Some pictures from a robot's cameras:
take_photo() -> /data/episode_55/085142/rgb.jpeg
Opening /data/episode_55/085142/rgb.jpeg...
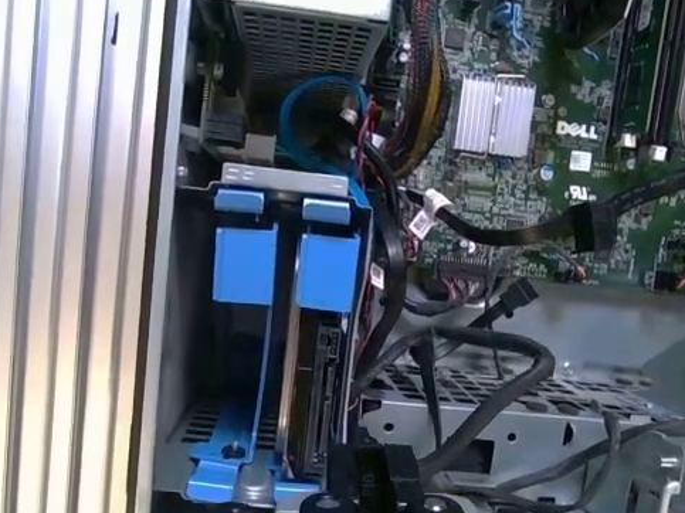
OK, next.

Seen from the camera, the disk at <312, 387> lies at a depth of 0.205 meters.
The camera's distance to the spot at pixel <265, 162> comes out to 0.249 meters.
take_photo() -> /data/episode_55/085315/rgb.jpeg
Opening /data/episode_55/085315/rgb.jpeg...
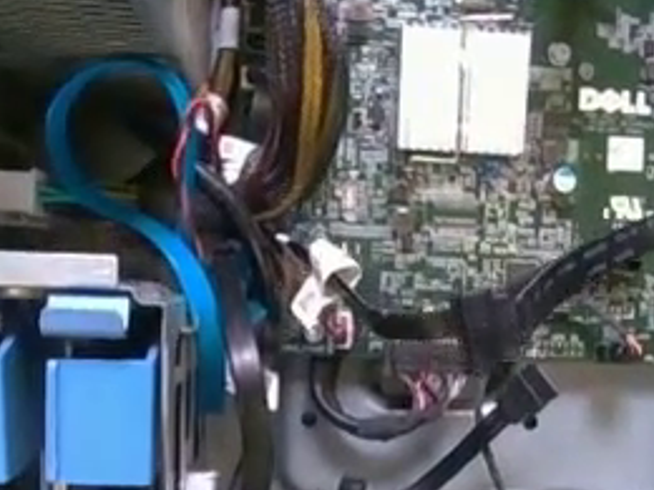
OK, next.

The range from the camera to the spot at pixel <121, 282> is 0.212 meters.
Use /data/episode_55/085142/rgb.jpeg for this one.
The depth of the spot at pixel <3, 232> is 0.330 meters.
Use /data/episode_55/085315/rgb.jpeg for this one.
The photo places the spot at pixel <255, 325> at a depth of 0.251 meters.
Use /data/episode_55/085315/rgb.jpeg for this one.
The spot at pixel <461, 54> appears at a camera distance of 0.338 meters.
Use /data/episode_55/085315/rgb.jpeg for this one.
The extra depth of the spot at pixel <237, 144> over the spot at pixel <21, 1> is 0.093 meters.
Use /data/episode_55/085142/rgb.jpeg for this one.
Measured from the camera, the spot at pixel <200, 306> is 0.272 meters away.
